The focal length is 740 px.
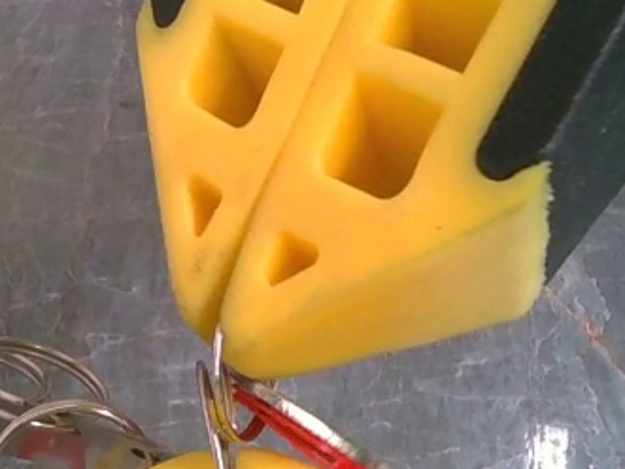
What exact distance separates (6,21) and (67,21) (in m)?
0.03

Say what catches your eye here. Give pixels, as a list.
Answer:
- red-tagged key [357,460]

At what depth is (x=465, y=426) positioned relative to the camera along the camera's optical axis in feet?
0.90

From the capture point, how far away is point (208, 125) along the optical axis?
0.08 metres

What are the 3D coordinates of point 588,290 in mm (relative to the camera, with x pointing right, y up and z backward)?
(110, -22, -315)

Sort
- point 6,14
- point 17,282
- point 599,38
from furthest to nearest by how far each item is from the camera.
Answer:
point 6,14 > point 17,282 > point 599,38

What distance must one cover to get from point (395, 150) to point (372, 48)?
1.2 cm

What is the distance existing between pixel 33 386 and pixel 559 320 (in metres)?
0.20

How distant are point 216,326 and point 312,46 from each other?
1.25 inches

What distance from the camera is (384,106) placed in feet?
0.25

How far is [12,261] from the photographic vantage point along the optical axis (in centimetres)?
28.4

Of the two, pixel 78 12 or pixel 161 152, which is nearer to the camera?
pixel 161 152

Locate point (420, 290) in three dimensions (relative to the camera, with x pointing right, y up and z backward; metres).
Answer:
(0.011, -0.006, -0.077)

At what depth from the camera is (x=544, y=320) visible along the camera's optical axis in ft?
1.00

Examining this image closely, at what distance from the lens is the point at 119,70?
0.35 m

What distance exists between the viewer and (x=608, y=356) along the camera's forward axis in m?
0.30

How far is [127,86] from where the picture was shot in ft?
1.12

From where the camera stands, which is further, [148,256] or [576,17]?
[148,256]
